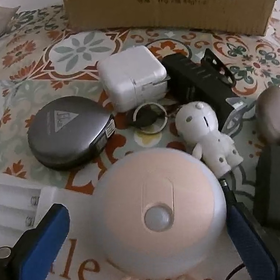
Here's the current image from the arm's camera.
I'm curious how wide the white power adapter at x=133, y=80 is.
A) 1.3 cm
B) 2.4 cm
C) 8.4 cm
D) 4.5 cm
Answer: D
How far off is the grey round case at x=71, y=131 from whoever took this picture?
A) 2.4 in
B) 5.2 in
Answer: B
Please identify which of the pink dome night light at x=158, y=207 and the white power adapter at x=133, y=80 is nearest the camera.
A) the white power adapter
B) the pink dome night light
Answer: B
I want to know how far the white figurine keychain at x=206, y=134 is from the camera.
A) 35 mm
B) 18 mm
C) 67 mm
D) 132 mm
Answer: D
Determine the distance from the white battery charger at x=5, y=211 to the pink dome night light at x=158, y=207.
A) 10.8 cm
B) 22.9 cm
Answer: A
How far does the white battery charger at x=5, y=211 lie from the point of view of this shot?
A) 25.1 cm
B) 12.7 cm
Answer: B
